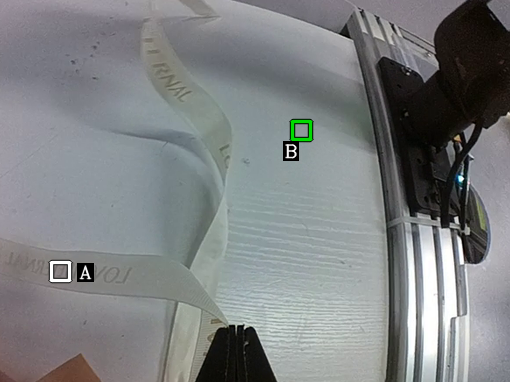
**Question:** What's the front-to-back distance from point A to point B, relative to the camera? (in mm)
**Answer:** about 100 millimetres

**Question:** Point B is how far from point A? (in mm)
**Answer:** about 218 millimetres

